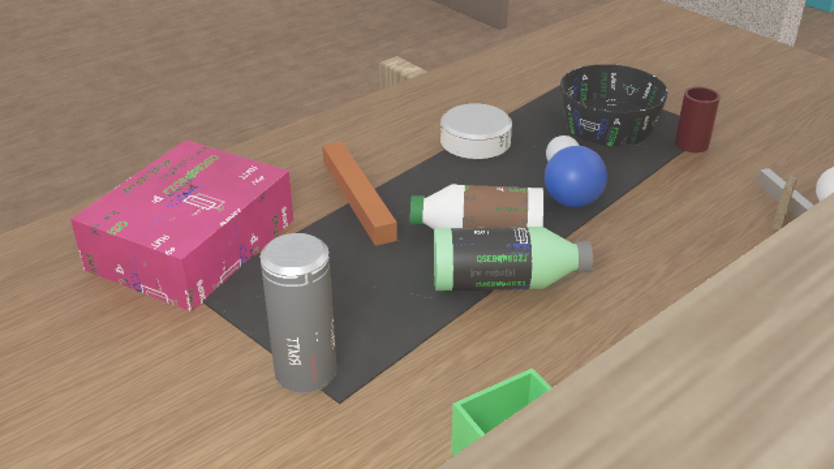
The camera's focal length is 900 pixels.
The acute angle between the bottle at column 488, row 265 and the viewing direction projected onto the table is 88 deg.
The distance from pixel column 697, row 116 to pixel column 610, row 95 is 14.8 cm.
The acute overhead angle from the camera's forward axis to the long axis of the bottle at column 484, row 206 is 86 deg.
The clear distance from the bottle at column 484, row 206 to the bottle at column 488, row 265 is 1.4 cm.
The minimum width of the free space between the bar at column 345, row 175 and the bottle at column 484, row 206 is 1.4 cm.
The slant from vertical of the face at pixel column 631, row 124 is 12 deg.
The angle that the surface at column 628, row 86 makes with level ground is 78 deg.
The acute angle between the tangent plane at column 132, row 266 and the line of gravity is 0 deg.
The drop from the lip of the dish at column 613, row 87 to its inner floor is 4.3 cm.
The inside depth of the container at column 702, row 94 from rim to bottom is 6.5 cm.
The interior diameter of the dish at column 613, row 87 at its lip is 12.7 cm.
